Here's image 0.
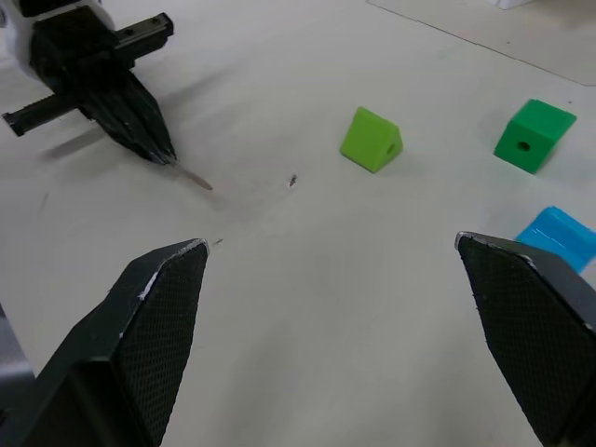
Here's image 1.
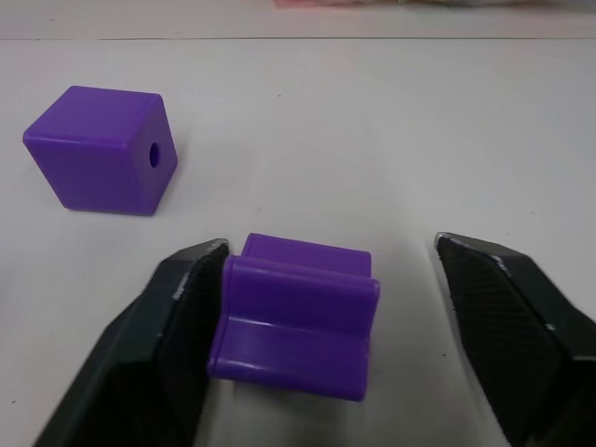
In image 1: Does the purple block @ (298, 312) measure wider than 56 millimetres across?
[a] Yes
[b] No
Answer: b
